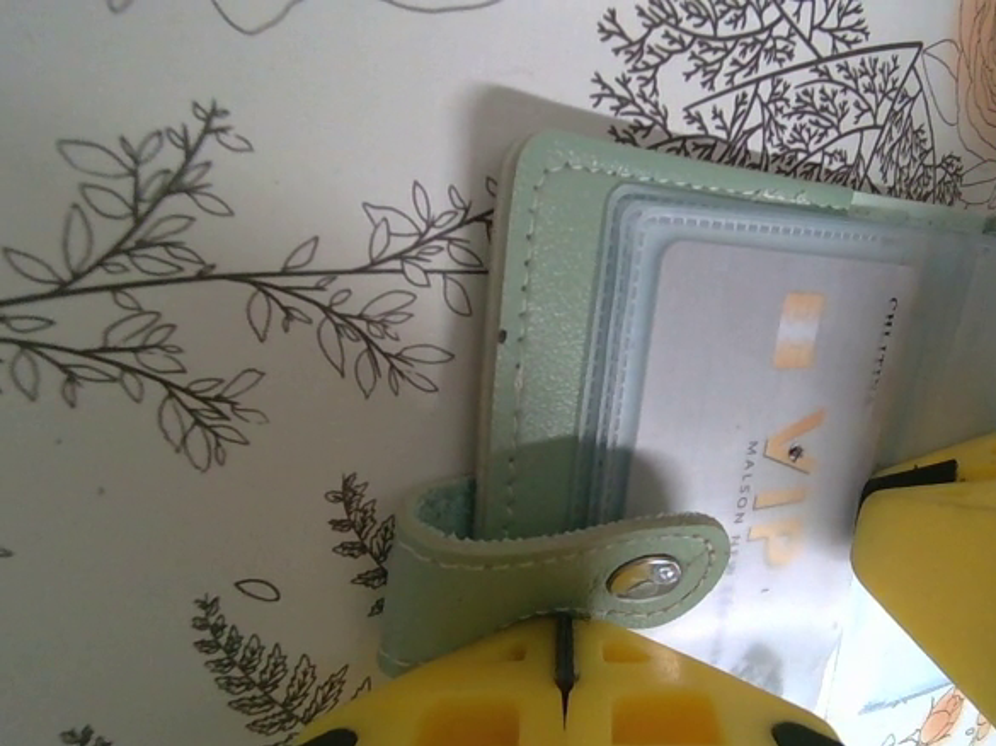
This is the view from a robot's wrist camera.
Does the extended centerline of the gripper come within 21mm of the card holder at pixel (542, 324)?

no

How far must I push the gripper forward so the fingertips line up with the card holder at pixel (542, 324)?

0.6cm or so.

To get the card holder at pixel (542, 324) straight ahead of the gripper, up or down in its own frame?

You'd move up.

